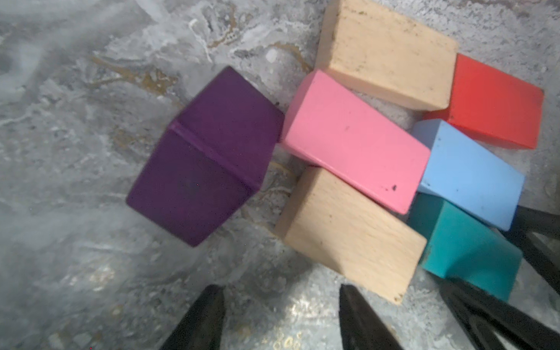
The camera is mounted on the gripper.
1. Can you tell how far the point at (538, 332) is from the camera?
9.4 centimeters.
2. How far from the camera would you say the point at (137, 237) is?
9.2 centimeters.
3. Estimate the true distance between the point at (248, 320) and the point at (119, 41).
10.6 centimeters.
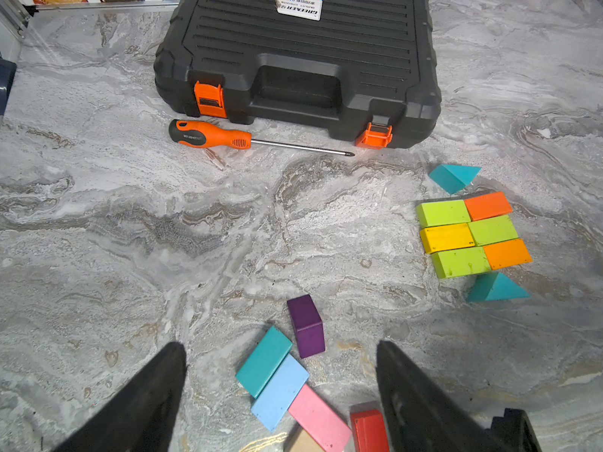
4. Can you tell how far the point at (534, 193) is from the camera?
38.7 centimeters.
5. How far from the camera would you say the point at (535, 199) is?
38.4 centimeters.
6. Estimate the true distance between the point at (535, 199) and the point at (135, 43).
65.7 centimeters.
